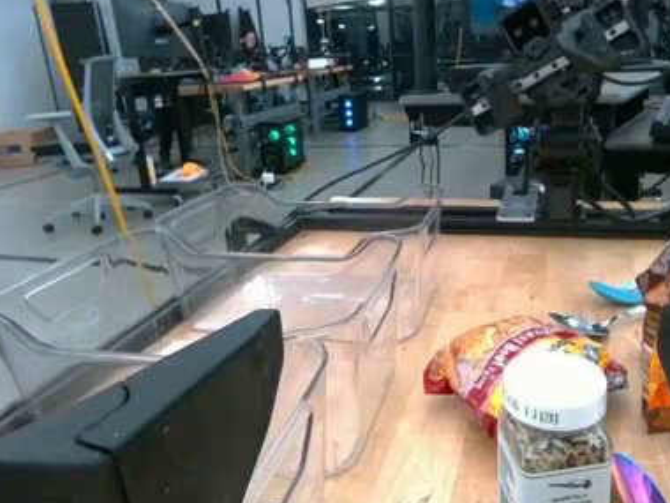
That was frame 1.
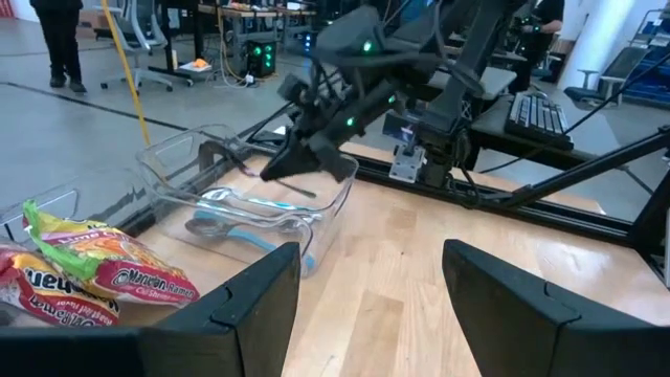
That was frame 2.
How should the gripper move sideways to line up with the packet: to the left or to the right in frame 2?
left

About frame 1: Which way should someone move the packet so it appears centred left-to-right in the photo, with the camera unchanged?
left

